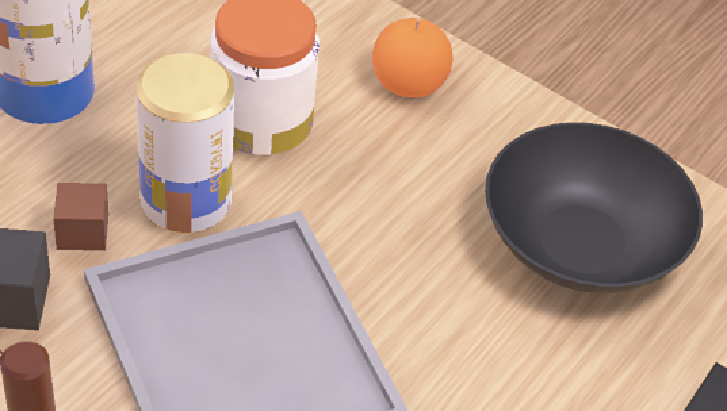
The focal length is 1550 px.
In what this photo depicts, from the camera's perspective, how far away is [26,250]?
1.039 metres

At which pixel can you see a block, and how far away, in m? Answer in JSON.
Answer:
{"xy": [80, 216], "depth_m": 1.081}

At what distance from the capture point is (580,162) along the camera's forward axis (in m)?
1.175

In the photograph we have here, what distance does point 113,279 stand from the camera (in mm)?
1087

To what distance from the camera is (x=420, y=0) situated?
260.1 centimetres

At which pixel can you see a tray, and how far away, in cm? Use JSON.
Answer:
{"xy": [243, 352], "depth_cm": 105.4}

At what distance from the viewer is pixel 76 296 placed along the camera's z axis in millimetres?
1078

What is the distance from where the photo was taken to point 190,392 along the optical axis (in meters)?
1.028

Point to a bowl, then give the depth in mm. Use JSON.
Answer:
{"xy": [593, 207], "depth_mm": 1168}

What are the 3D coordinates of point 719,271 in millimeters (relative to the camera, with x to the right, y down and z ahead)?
(263, 48, 1142)

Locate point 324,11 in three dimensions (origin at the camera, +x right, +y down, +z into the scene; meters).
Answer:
(-0.033, -0.161, 1.296)

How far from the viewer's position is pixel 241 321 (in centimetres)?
107.1

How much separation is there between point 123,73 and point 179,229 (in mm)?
174

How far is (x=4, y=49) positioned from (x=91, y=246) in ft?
0.527

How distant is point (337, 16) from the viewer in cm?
129.3
